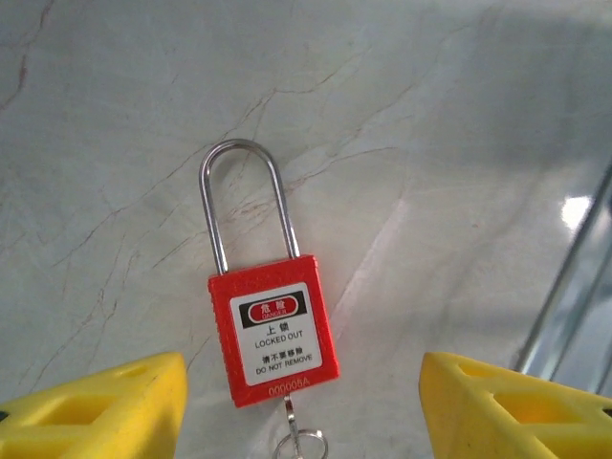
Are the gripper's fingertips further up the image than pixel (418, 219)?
No
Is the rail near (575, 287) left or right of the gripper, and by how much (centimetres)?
Right: 13.6 centimetres
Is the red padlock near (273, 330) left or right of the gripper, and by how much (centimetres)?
Left: 1.0 centimetres
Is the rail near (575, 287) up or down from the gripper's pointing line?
Down
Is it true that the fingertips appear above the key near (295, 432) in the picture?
Yes
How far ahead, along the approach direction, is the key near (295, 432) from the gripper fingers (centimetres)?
About 3.1 centimetres
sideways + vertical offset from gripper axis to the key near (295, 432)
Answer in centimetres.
Left: 0.3 centimetres; down: 6.7 centimetres
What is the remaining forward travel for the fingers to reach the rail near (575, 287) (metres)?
About 0.085 metres
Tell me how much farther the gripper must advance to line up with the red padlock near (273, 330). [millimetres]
About 33 millimetres
